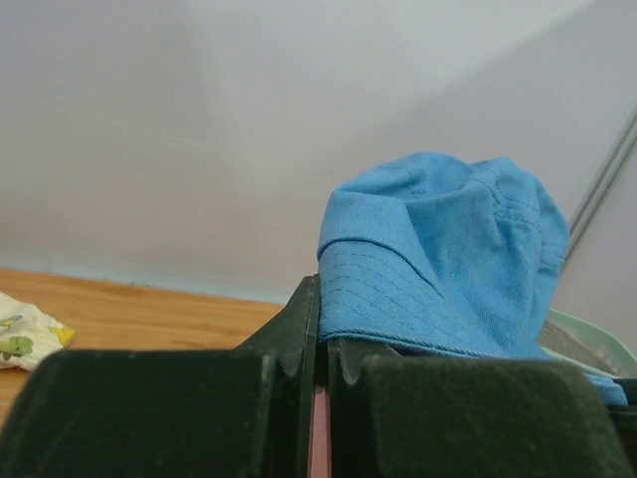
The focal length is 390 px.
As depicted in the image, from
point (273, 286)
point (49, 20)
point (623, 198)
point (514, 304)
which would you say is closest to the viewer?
point (514, 304)

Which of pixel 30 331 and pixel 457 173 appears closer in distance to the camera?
pixel 457 173

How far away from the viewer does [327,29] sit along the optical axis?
0.573m

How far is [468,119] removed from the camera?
2.323 feet

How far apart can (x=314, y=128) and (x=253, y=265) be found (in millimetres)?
256

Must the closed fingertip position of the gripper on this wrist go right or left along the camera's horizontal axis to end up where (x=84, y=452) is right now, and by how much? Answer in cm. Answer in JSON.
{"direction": "left", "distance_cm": 1.8}

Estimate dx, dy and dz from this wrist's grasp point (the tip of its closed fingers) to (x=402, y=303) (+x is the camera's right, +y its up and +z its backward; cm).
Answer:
(2.2, 0.2, 4.3)

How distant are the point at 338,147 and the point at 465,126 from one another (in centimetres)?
24.8

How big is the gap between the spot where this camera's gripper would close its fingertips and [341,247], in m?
0.026

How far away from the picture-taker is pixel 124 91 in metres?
0.525

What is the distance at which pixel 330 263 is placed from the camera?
0.126 meters

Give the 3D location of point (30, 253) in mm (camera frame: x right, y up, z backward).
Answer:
(-436, -16, -569)

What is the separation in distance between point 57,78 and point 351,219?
542 millimetres

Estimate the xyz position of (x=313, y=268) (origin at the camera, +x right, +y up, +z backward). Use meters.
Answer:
(-0.022, -0.048, -0.730)

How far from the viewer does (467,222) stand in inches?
6.45

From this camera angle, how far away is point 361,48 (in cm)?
60.0

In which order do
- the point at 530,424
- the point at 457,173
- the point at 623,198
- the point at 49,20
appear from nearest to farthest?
1. the point at 530,424
2. the point at 457,173
3. the point at 49,20
4. the point at 623,198

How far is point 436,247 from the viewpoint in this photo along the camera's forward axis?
0.157 metres

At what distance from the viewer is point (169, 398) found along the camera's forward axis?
32 mm

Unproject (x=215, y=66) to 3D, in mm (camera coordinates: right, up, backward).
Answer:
(-155, 250, -547)

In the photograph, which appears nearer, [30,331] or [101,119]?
[30,331]

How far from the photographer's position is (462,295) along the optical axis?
5.98 inches

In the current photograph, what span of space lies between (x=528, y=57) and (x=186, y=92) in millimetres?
596

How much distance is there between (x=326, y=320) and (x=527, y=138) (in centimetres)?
80.6

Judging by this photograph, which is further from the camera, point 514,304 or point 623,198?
point 623,198

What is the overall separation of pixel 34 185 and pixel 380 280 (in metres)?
0.605

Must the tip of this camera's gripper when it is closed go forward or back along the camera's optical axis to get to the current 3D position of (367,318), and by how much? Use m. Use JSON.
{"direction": "back", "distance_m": 0.051}
